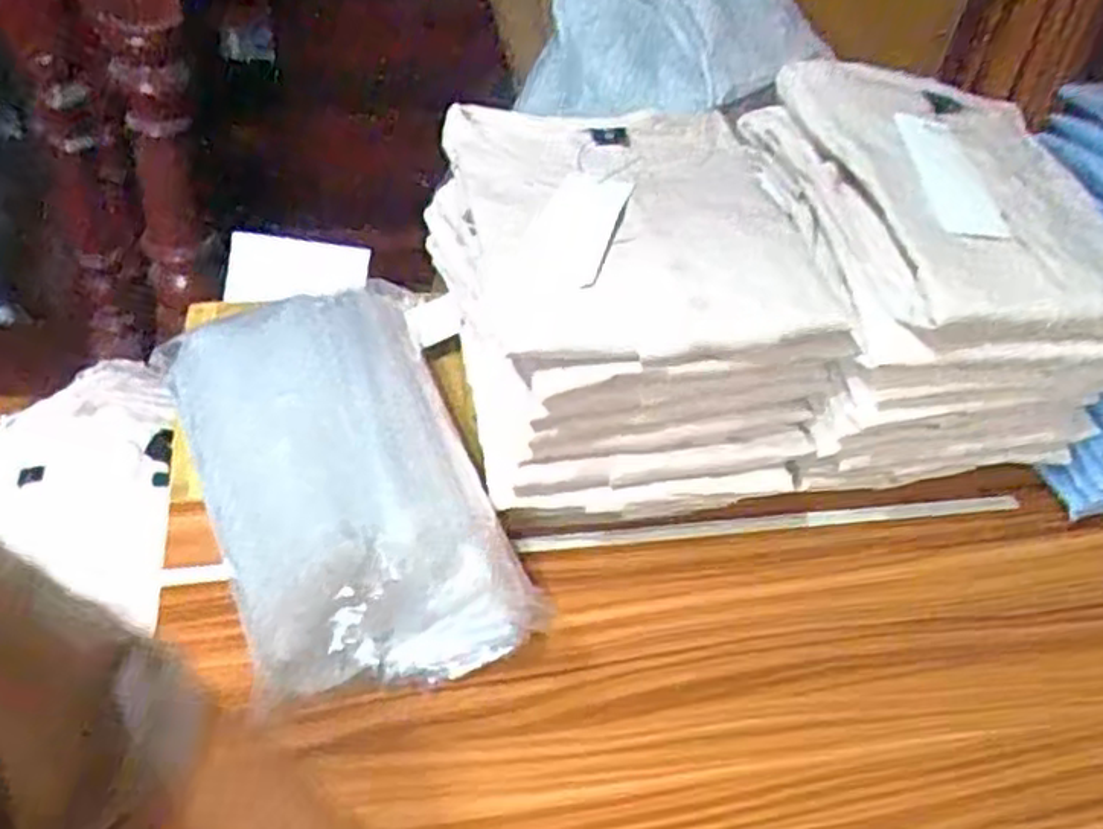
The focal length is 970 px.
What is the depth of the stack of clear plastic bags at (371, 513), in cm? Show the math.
Edge pixels: (307, 295), (428, 682)
Physical span ≈ 26.5 cm
Apparent span = √((428 - 307)² + (682 - 295)²) = 405 px
Depth = focal length · physical span / apparent span = 970 · 26.5 / 405 = 63.5 cm
